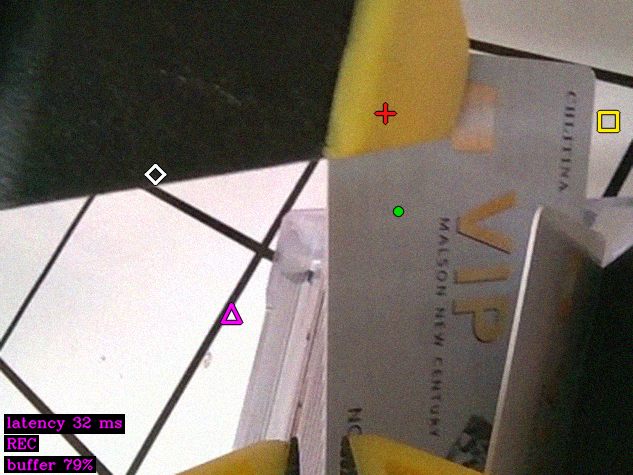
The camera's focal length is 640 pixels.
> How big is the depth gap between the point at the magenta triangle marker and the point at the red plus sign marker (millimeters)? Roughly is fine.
157 millimeters
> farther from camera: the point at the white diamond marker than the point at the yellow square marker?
No
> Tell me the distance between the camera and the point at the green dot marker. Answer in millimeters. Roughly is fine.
102 millimeters
